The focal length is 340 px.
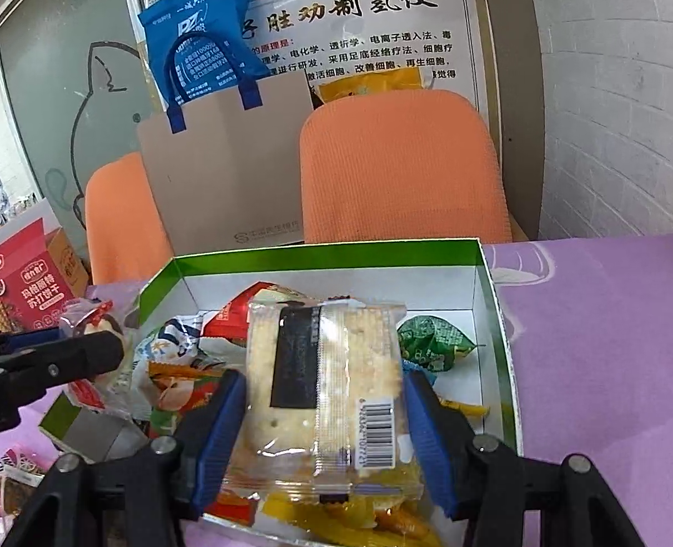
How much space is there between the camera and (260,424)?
0.107 m

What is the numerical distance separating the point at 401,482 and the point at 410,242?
0.179 m

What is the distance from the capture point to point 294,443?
0.102 metres

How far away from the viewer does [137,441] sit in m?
0.208

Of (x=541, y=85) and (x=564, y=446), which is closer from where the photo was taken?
(x=564, y=446)

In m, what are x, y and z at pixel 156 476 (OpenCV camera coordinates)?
(-0.040, 0.045, 0.058)

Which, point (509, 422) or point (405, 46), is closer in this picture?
point (509, 422)

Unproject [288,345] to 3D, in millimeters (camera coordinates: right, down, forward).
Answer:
(-18, 27, 123)

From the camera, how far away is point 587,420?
16.2 centimetres

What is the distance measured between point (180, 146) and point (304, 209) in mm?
334

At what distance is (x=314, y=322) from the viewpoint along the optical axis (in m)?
0.128

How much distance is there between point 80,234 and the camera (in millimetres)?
1218

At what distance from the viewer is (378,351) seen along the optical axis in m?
0.121

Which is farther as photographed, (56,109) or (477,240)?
(56,109)

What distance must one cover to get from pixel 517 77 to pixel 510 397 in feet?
2.952

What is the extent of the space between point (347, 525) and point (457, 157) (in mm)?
562

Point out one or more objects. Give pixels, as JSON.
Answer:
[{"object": "red biscuit box", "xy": [13, 289]}, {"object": "purple tablecloth", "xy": [615, 386]}]

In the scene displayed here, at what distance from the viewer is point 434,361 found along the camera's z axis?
207 mm
